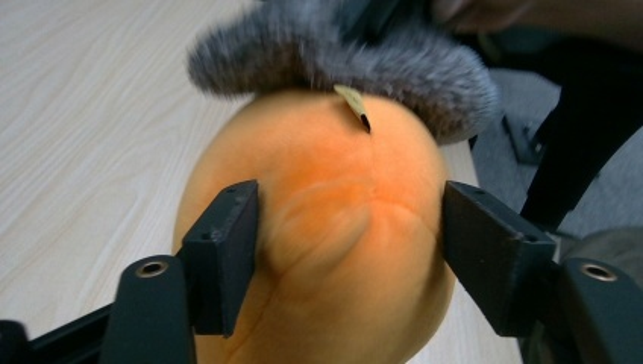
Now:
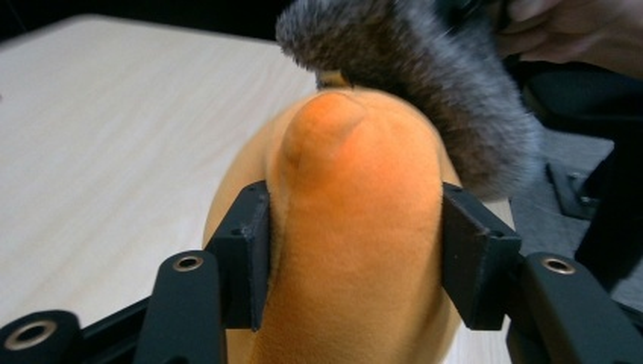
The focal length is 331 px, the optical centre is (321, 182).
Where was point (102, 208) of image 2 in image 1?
[48, 171]
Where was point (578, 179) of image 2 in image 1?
[531, 130]
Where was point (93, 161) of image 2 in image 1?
[30, 124]
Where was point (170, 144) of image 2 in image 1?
[118, 102]
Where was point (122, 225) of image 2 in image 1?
[72, 186]
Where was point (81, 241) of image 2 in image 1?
[27, 206]
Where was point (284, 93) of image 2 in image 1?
hidden
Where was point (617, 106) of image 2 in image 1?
[564, 42]
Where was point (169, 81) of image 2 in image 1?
[109, 36]
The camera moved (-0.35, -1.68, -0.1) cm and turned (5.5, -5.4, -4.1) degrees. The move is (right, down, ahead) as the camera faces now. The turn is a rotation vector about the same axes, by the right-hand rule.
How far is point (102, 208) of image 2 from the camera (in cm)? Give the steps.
In image 1: (48, 171)
Lens distortion: small
With the camera's turn undone = (48, 171) rotated by (-5.5, 5.4, 4.1) degrees = (97, 185)
Shift in y = 185 − 208 = -23 px
Pixels from centre = 185 − 182 = 3 px
Depth = (focal length × move down − pixels from centre × move ahead) / shift = (331 × (-1.68) − 3 × (-0.1)) / (-23) = (-556.08 − (-0.3)) / (-23) = -555.78 / (-23) = 24.2 cm
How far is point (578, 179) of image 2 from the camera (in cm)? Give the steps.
In image 1: (531, 130)
Lens distortion: small
With the camera's turn undone = (531, 130) rotated by (-5.5, 5.4, 4.1) degrees = (578, 177)
Shift in y = 177 − 179 = -2 px, too small to triangulate
Estimated depth ≈ 132.3 cm
